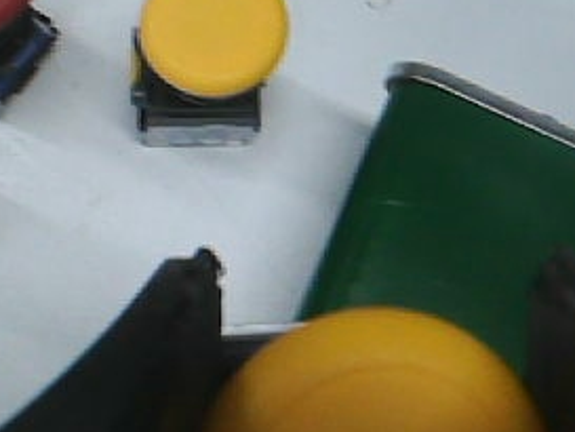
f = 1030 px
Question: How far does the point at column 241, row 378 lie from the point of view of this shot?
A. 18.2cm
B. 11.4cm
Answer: B.

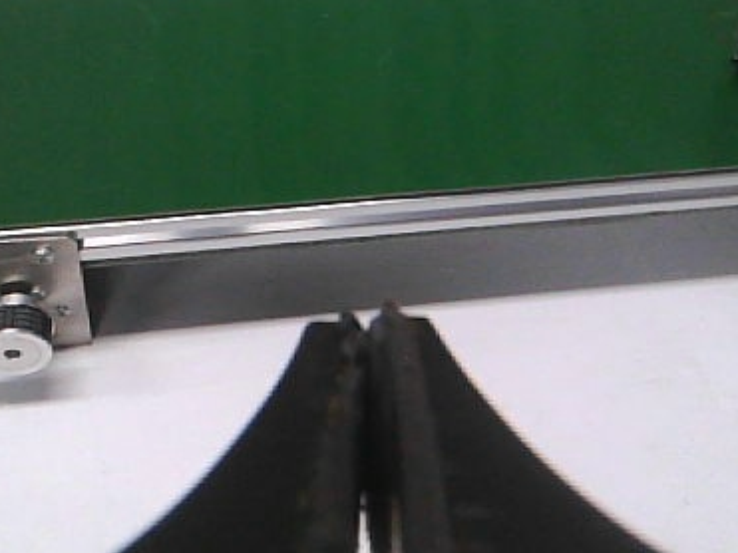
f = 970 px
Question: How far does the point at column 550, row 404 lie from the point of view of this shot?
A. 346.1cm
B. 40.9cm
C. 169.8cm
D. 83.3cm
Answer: B.

